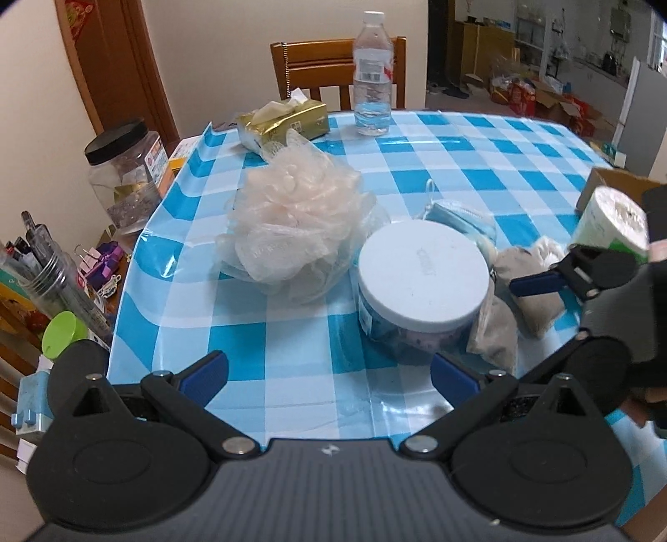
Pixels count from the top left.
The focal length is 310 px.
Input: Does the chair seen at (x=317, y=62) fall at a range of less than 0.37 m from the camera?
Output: nope
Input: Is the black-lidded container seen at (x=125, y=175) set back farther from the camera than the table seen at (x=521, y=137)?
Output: nope
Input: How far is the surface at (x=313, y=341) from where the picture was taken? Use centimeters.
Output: approximately 26.0 cm
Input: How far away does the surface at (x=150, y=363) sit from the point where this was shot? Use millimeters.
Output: approximately 236 mm
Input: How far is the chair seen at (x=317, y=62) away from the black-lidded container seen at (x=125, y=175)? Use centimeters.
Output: approximately 68.0 cm
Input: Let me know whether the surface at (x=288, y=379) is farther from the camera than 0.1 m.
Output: yep
